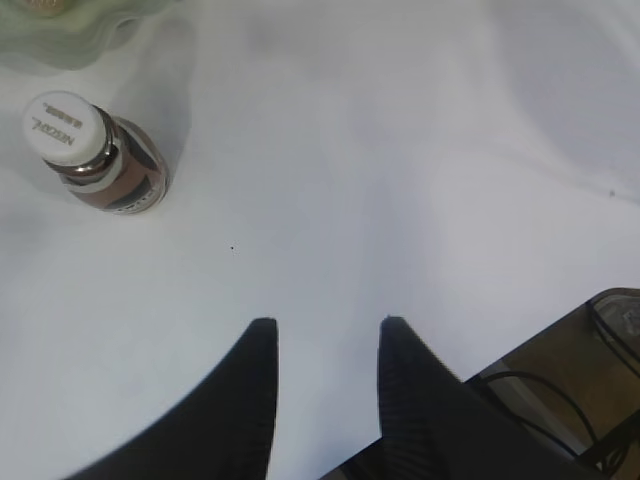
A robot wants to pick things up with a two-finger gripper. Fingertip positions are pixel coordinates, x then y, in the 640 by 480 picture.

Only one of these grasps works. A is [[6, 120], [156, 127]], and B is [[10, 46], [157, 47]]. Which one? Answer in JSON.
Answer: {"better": "A", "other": "misses"}

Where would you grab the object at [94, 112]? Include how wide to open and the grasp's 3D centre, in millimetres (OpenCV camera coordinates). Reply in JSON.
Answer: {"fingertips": [[34, 196], [133, 93]], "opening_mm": 70, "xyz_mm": [-118, -40, 248]}

